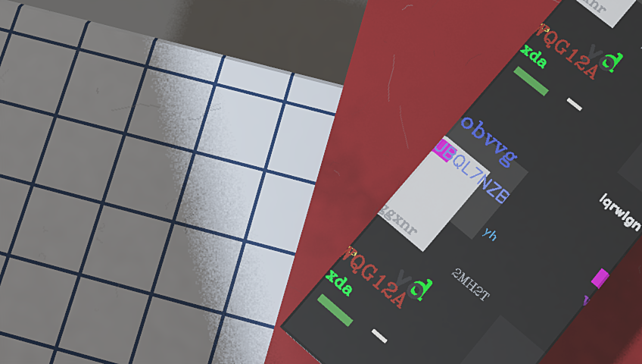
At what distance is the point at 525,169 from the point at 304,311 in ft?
0.258

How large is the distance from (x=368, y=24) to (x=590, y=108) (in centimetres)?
13.4

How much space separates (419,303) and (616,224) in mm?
64

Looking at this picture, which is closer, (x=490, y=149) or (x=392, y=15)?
(x=490, y=149)

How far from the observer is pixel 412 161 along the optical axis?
0.378 metres

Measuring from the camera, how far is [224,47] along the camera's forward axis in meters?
1.305

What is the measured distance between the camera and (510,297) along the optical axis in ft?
0.882

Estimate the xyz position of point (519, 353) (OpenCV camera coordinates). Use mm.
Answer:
(58, 50, 266)

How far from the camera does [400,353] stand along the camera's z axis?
0.872 ft

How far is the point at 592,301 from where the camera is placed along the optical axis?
1.201 feet

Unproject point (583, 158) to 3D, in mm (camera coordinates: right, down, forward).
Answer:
(79, -7, 277)

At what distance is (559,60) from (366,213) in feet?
0.385

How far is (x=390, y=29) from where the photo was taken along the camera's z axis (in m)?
0.390

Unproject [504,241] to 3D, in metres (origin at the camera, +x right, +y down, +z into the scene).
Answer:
(0.055, 0.018, 0.272)

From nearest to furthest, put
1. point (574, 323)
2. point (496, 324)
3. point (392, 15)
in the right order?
1. point (496, 324)
2. point (574, 323)
3. point (392, 15)

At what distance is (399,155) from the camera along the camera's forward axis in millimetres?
379

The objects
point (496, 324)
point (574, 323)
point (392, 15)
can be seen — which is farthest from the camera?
point (392, 15)

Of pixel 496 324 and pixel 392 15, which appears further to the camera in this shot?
pixel 392 15

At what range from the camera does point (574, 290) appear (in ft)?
0.883

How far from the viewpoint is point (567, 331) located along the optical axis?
1.193 ft

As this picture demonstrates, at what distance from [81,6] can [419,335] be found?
1.156 metres

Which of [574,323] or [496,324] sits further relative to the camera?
[574,323]

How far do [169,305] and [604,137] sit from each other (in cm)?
18.4
